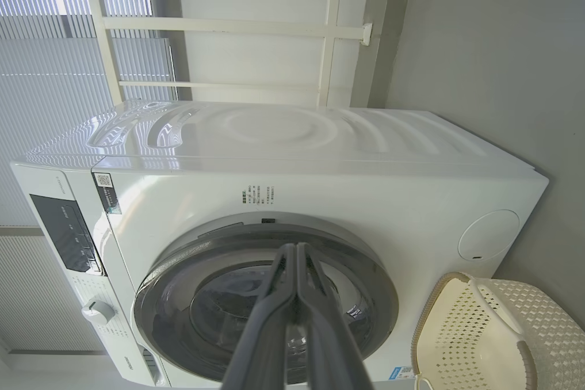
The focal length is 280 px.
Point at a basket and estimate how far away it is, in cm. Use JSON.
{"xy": [506, 357], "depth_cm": 51.2}
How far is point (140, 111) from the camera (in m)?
0.575
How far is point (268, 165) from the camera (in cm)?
38.8
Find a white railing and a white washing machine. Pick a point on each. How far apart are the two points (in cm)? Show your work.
White railing: pixel (327, 30), depth ~ 95.4 cm
White washing machine: pixel (176, 188), depth ~ 37.2 cm
Gap across the image ~ 65.1 cm
Depth gap = 95.4 - 37.2 = 58.2 cm
Total distance = sqrt(gap across the image**2 + depth gap**2) = sqrt(65.1**2 + 58.2**2) = 87.3 cm
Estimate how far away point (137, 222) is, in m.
0.394
